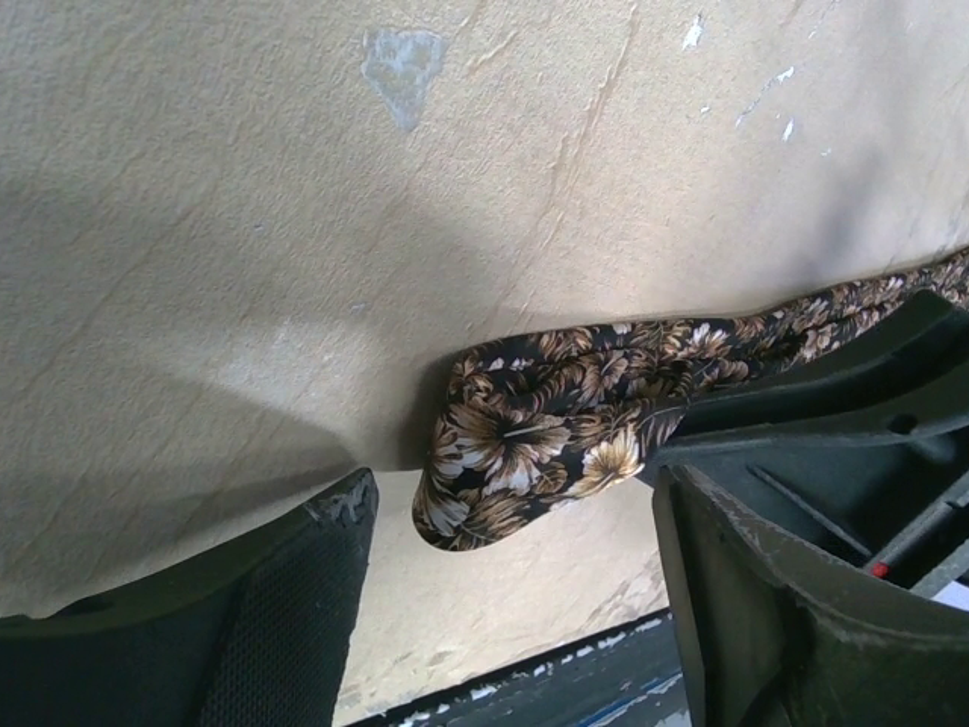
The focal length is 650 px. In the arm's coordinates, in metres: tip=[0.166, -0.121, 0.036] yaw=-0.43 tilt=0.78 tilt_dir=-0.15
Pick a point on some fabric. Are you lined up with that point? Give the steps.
Fabric: at (568, 400)
Going straight down, the gripper lands at: (509, 464)
Gap right in the image ≈ 0.031 m
Gap up in the image ≈ -0.005 m (measured parallel to the ground, though from here the point appears above the landing spot)
Image right, in the arm's axes = (cos(yaw), sin(yaw)) = (cos(-0.43), sin(-0.43)) = (0.909, -0.417)
Image up, in the arm's axes = (-sin(yaw), cos(yaw)) = (0.417, 0.909)
Move = gap right × image right + gap up × image up = 0.031 × (0.909, -0.417) + (-0.005) × (0.417, 0.909) = (0.026, -0.017) m
Target = tip + move = (0.166, -0.121) + (0.026, -0.017) = (0.192, -0.138) m
Distance to move = √(0.026² + (-0.017)²) = 0.031 m
Lined up (within 0.02 m)? 0.031 ≥ 0.02, so no
